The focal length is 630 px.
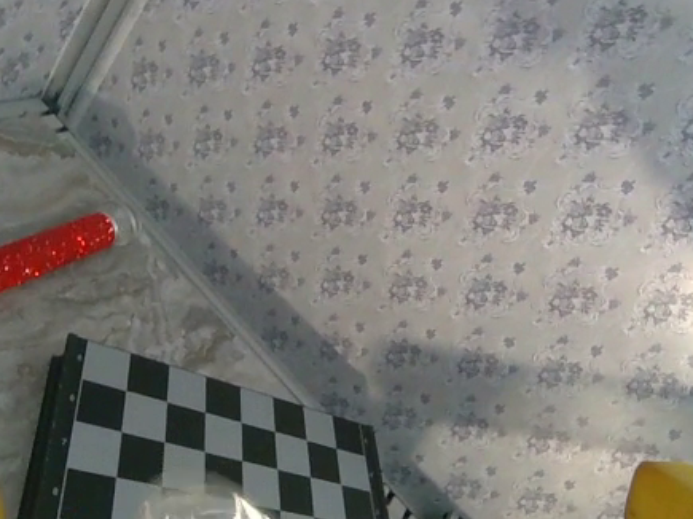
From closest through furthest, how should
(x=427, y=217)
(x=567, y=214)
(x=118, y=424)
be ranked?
(x=118, y=424)
(x=567, y=214)
(x=427, y=217)

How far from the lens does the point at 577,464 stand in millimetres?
708

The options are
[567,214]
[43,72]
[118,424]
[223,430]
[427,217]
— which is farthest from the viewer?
[43,72]

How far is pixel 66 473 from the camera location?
1.487 feet

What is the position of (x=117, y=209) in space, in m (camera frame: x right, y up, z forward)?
(-0.245, 0.054, 0.650)

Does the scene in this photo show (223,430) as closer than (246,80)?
Yes

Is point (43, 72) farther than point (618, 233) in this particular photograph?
Yes

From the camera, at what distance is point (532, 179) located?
2.055 ft

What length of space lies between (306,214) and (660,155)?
14.39 inches

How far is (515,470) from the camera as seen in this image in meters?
0.740

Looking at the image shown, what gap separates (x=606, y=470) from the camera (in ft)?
2.290

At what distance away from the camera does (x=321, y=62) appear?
0.667 meters

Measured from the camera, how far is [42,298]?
1.900 ft

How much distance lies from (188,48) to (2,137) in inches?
9.18

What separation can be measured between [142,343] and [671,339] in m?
0.525

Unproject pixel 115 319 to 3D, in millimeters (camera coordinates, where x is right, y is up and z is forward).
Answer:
(-236, -61, 622)

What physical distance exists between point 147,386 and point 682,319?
508 millimetres

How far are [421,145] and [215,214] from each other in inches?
11.07

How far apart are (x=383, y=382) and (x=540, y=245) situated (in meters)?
0.256

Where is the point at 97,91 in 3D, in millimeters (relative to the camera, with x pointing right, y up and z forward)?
(-323, 218, 790)

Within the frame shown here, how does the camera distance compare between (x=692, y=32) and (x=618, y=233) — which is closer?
(x=692, y=32)

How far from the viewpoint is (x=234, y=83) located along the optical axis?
0.714 meters

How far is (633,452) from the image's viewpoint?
0.680 meters
